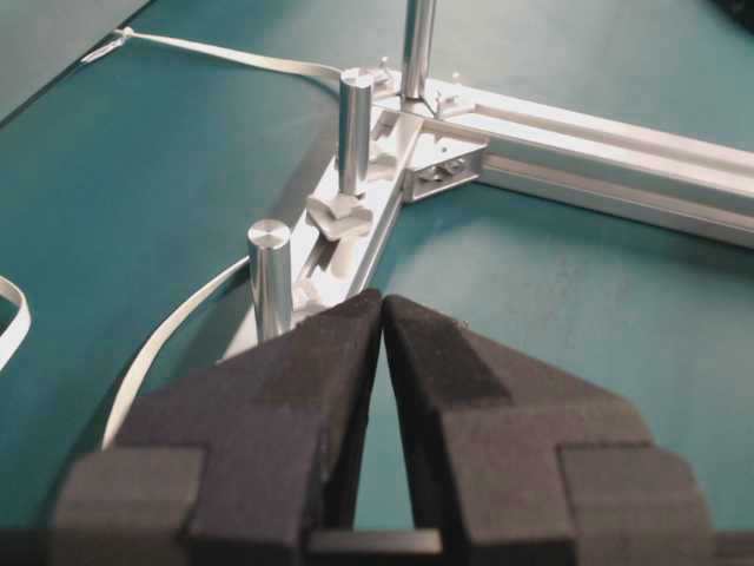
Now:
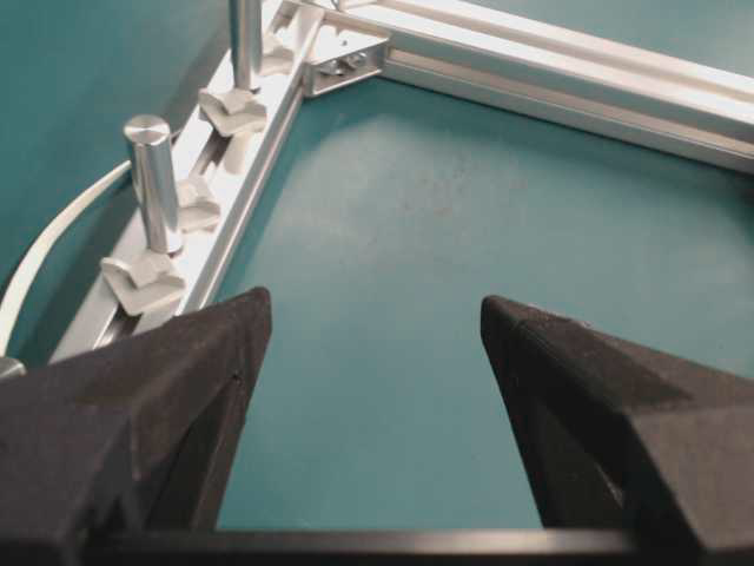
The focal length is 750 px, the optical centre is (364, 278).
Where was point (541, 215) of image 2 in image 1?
[650, 319]
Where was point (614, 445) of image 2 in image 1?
on the gripper
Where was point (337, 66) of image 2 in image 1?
[436, 172]
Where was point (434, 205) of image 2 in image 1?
[538, 309]
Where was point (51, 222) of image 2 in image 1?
[158, 325]
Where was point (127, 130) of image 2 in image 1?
[251, 234]
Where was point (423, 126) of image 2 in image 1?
[522, 230]
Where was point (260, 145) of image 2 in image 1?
[366, 249]
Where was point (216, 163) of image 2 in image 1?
[322, 267]
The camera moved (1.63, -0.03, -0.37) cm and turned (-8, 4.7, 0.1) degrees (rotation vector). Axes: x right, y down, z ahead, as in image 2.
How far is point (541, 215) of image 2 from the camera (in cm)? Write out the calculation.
Match in image 1: (650, 319)
Lens distortion: small
Without the rotation = (650, 319) rotated by (8, -4.7, -0.1) degrees = (582, 214)
Disparity in x = 582 - 541 = 41 px
Pixels from centre = 582 - 364 = 218 px
Depth = (focal length * move right - pixels from centre * move ahead) / disparity = (750 * 1.63 - 218 * (-0.37)) / 41 = (1222.5 - (-80.66)) / 41 = 1303.16 / 41 = 31.8 cm
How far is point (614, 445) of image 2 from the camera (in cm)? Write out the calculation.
Match in image 1: it moves with the camera, so can't triangulate
Depth by eye ~ 9.4 cm
